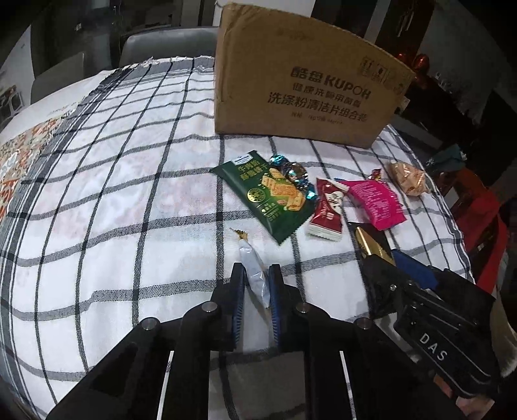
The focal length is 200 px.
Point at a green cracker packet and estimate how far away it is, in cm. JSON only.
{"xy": [275, 202], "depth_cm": 15.9}
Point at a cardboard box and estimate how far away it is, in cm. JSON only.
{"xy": [291, 75], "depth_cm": 15.3}
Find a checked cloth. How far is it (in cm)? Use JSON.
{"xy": [115, 232], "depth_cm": 13.1}
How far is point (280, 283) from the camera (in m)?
0.10
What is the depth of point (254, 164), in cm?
17.7
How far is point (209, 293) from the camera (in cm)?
12.3
